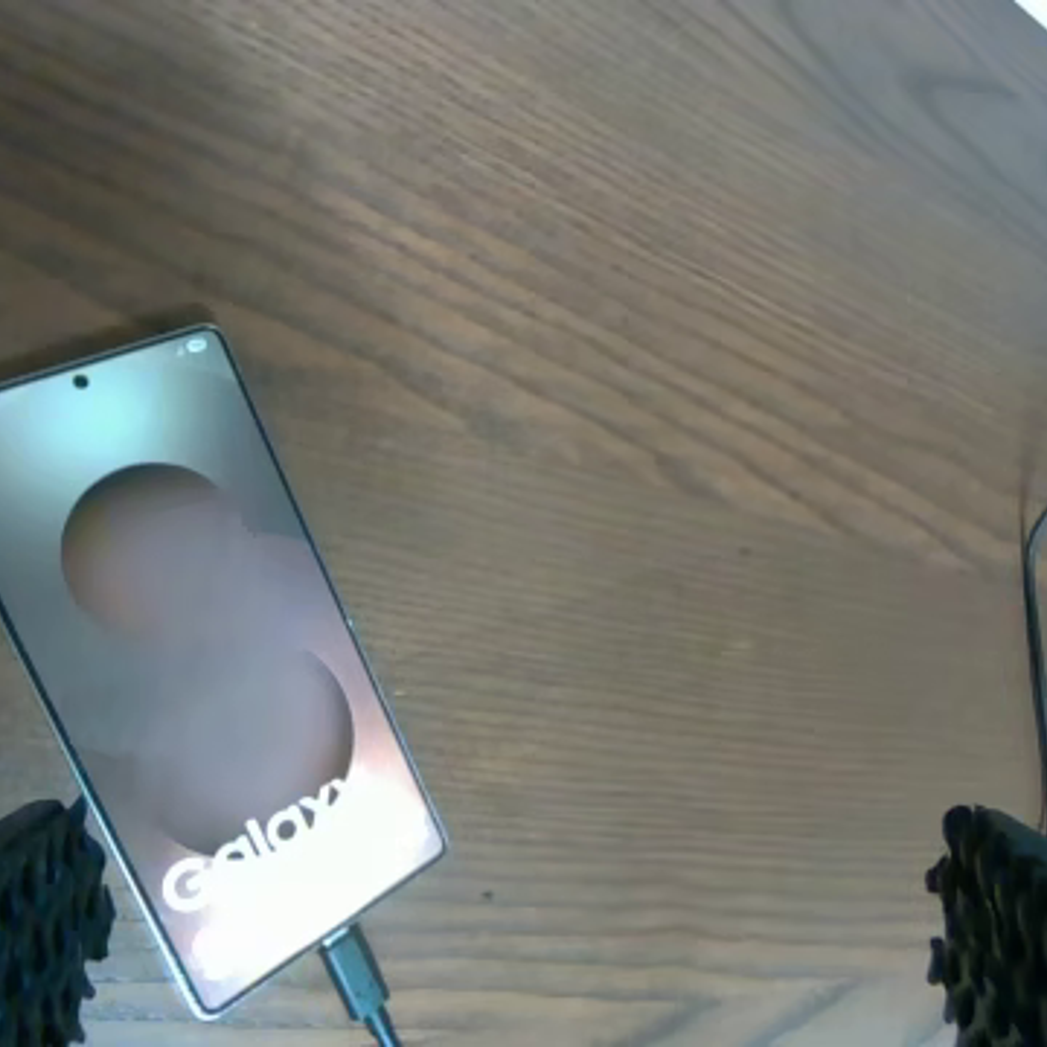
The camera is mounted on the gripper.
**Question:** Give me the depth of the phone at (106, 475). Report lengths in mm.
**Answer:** Its depth is about 234mm.

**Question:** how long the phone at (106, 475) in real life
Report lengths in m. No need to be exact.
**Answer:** Roughly 0.16m at its longest.

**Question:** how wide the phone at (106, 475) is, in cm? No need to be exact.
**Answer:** Roughly 8cm.

